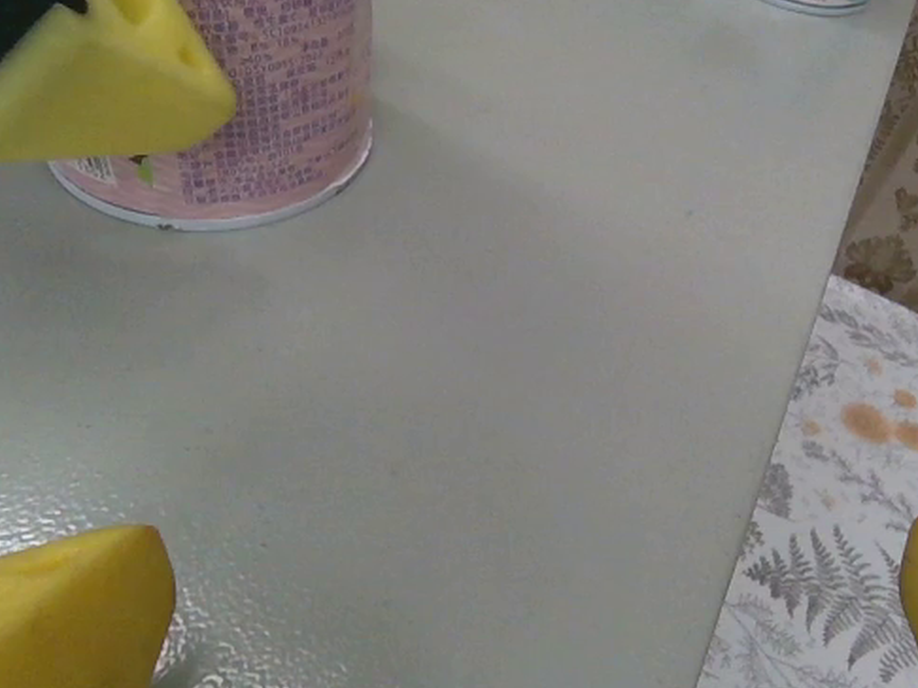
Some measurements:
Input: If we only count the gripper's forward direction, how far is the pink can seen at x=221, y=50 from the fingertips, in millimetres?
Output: approximately 68 millimetres
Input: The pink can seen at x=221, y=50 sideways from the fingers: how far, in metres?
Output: 0.056 metres left
